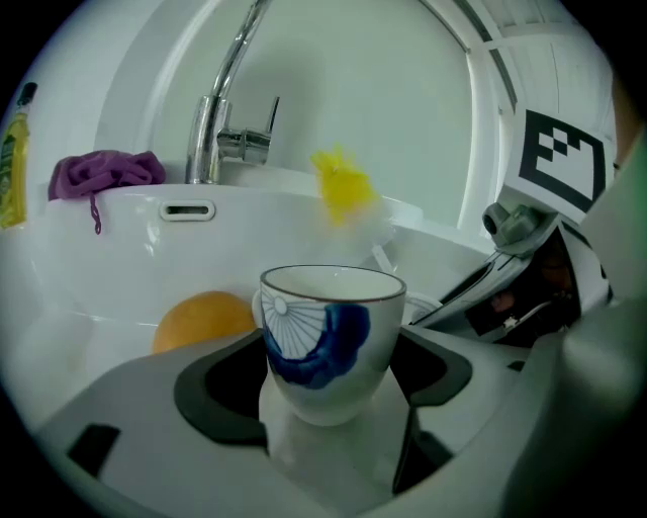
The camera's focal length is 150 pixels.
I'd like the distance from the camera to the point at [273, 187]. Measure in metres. Approximately 0.206 m.
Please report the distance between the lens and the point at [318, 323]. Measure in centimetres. It's 6.9 cm away.
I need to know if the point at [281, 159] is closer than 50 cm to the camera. yes
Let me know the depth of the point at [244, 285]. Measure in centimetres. Maybe 14.0 cm.
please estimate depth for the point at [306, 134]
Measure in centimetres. The point at [306, 134] sits about 33.8 cm away.
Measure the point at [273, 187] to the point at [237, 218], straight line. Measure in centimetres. Straight line: 9.6 cm.
